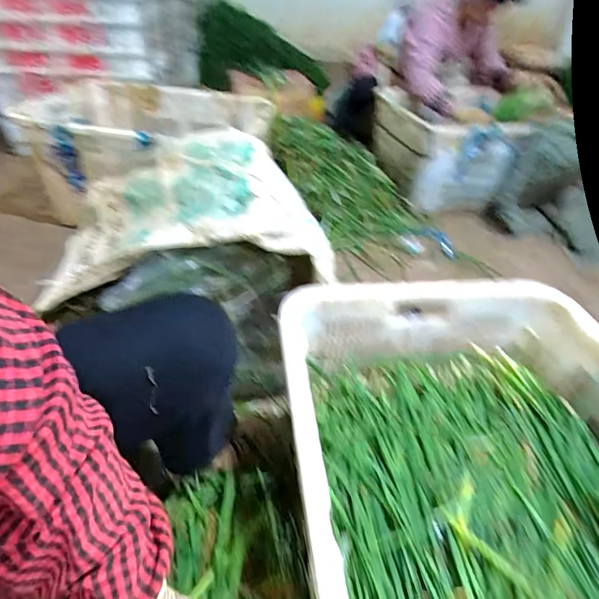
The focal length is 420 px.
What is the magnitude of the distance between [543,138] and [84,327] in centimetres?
149.0

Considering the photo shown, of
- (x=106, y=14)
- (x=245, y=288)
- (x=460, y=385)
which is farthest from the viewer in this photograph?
(x=106, y=14)

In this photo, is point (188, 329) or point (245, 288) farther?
point (245, 288)

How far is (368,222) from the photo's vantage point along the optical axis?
1.37m

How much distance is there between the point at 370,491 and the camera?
55.9 centimetres

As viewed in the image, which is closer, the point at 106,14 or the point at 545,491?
the point at 545,491

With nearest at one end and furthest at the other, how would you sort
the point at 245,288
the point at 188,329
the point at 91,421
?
1. the point at 91,421
2. the point at 188,329
3. the point at 245,288

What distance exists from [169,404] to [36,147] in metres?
0.94

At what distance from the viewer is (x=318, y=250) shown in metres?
0.75

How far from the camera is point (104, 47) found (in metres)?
1.16

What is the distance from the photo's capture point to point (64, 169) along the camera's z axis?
110.2 centimetres

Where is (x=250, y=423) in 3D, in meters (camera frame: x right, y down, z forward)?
(-0.099, 0.251, 0.837)

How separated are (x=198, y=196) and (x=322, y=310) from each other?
296 mm

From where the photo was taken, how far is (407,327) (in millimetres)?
687

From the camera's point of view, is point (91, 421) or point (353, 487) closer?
point (91, 421)

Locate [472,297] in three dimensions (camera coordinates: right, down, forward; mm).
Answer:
(277, -4, 667)

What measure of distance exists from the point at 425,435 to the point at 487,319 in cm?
21.7

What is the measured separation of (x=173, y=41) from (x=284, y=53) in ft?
2.10

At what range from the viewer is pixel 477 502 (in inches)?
21.27

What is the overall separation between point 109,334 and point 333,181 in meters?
1.16

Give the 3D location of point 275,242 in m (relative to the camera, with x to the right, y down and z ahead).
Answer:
(-0.038, -0.092, 0.667)

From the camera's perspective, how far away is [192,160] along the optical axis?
78.9cm

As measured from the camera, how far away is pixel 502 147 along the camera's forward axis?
54.84 inches
